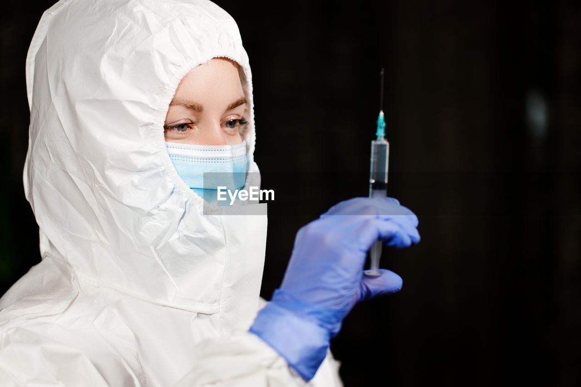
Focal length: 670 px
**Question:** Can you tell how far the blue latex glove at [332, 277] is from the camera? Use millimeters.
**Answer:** 569 mm

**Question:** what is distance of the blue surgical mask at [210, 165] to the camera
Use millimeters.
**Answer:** 699 mm

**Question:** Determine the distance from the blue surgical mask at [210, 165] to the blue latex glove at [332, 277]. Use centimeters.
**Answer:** 20.4 cm

